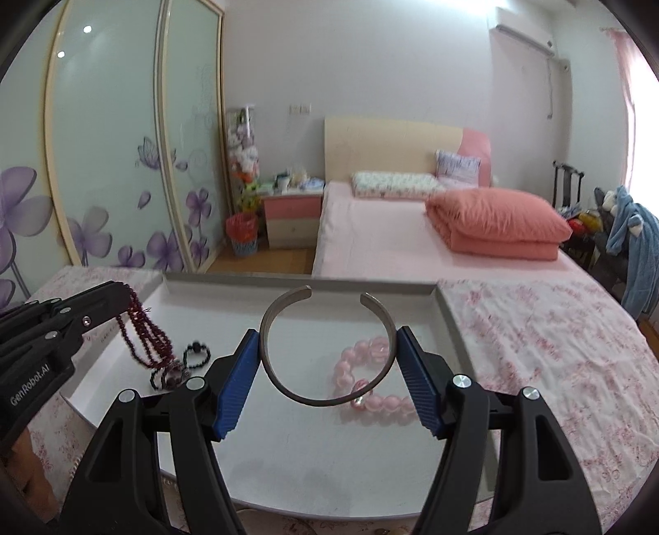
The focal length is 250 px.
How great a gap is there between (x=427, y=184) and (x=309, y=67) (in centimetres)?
134.1

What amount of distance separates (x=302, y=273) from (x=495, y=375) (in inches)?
61.12

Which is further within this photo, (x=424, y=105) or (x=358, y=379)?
(x=424, y=105)

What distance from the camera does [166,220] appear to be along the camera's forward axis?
4.205ft

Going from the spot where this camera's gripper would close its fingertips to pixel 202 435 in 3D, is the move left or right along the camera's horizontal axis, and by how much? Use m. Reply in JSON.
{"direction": "left", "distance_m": 0.035}

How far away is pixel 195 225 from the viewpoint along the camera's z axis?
158.5 centimetres

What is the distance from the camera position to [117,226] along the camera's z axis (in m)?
0.877

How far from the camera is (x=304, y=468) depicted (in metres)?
0.122

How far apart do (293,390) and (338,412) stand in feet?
0.127

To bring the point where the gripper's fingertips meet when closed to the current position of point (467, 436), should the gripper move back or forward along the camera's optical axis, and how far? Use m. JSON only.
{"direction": "back", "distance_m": 0.081}

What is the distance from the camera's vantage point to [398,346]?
0.363 ft

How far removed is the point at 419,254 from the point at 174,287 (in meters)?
0.925

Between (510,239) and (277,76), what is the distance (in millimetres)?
2022

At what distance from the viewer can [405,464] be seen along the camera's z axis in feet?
0.397

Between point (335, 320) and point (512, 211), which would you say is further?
point (512, 211)

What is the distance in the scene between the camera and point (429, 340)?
214mm

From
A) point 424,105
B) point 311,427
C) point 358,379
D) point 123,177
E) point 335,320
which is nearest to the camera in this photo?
point 311,427

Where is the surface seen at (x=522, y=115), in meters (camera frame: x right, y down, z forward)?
(1.880, -1.474, 1.579)

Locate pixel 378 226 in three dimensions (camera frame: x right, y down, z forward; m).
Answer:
(0.243, -0.199, 1.233)

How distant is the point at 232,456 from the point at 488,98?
2657mm

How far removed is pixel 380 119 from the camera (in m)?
1.746

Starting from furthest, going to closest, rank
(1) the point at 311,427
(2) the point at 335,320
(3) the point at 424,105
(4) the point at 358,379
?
(3) the point at 424,105 > (2) the point at 335,320 > (4) the point at 358,379 > (1) the point at 311,427

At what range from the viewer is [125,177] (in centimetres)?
88.8

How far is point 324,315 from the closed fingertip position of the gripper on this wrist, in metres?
0.122

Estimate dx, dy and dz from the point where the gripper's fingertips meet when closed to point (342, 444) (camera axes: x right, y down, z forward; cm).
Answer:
(0.8, 8.0, 0.8)

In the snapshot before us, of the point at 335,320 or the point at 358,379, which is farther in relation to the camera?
the point at 335,320

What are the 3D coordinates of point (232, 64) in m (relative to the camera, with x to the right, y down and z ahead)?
(-0.830, -1.736, 1.540)
